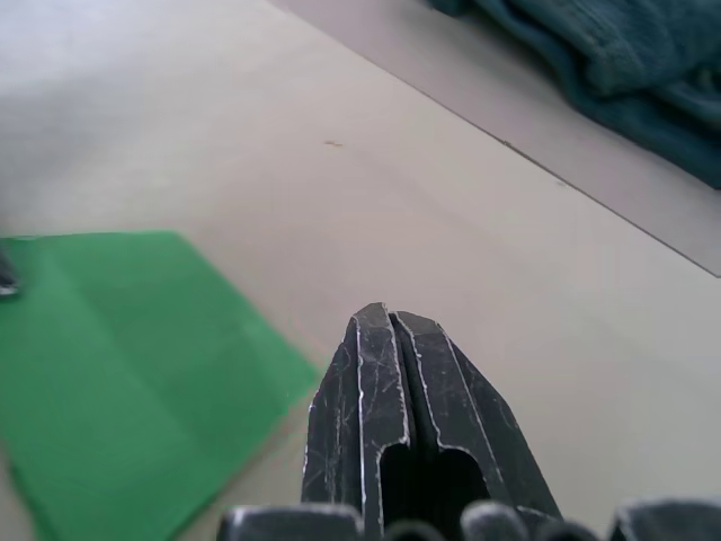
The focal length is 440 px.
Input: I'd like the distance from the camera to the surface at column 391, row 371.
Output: About 2.7 inches.
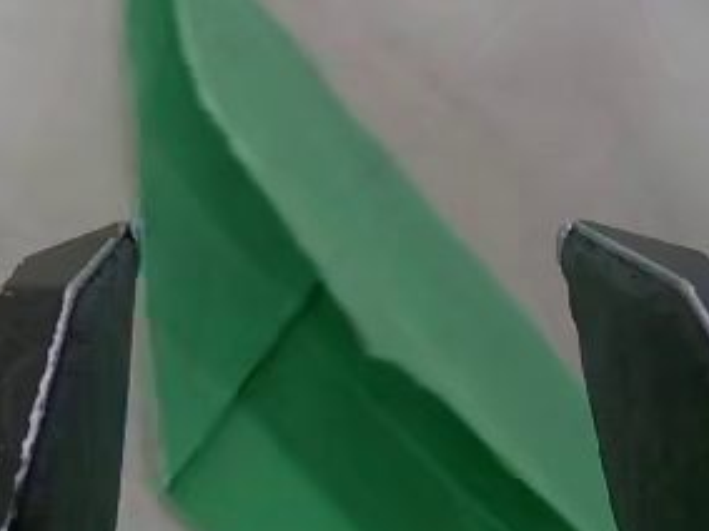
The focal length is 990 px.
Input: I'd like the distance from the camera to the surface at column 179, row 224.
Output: About 5.8 inches.
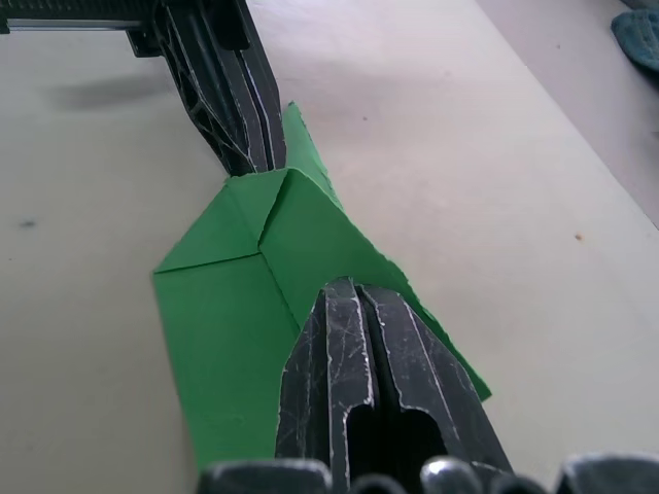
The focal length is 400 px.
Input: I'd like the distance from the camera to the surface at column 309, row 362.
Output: About 2.5 inches.
